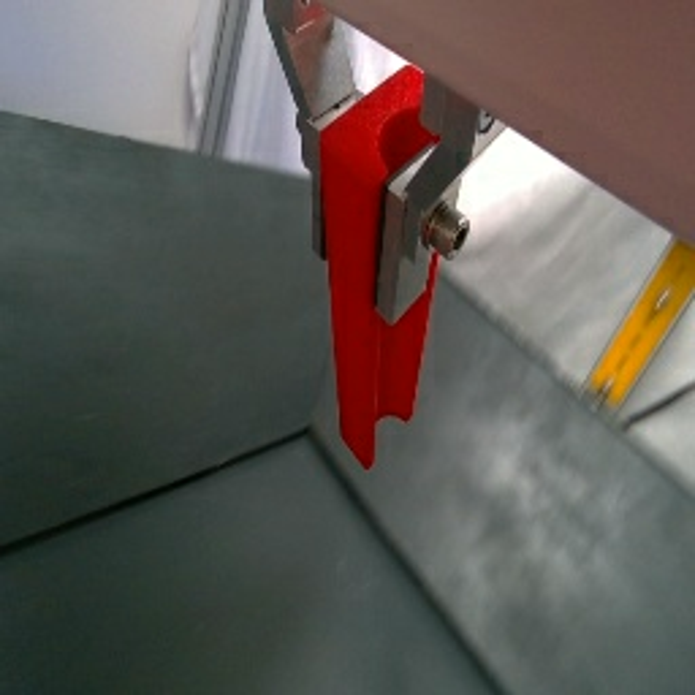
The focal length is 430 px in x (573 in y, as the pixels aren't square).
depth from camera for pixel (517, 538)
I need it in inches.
14.3
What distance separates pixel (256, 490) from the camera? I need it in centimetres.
37.5
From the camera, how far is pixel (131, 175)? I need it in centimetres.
32.7
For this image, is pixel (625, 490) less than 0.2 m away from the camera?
No
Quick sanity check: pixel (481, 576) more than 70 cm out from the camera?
No
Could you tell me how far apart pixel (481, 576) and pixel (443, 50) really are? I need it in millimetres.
352
